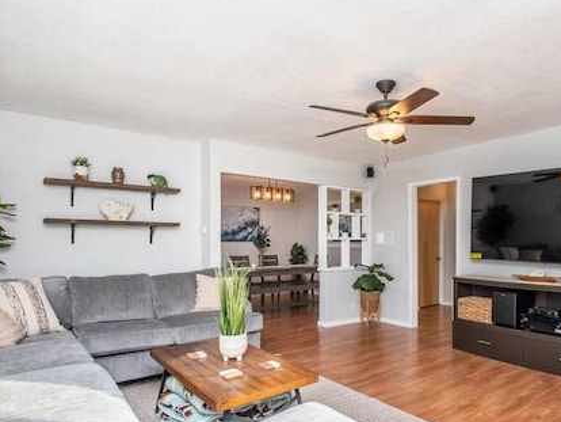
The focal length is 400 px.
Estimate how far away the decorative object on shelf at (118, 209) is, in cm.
428.1
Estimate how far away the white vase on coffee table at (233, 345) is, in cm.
261.7
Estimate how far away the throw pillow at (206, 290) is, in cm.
423.4
